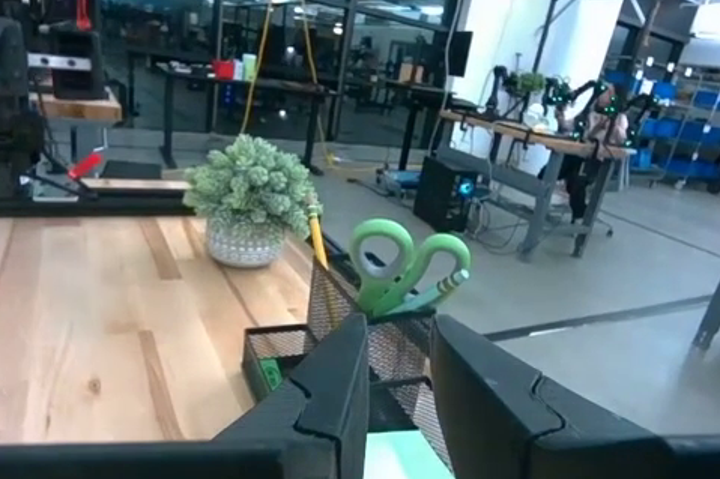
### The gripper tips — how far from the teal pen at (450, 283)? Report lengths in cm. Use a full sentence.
Distance from the claw tips to the teal pen at (450, 283) is estimated at 19 centimeters.

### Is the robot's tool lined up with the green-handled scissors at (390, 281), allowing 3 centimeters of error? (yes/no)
No

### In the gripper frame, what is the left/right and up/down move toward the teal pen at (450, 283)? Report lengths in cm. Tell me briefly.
The gripper should go 4 centimeters right and 7 centimeters down.

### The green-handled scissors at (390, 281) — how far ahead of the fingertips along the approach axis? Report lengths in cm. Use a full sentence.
Ignoring sideways offset, the green-handled scissors at (390, 281) are ahead of the fingertips along the approach axis by 20 centimeters.

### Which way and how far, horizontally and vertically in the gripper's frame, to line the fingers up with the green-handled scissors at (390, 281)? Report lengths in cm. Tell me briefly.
It's 1 centimeter right and 8 centimeters down.

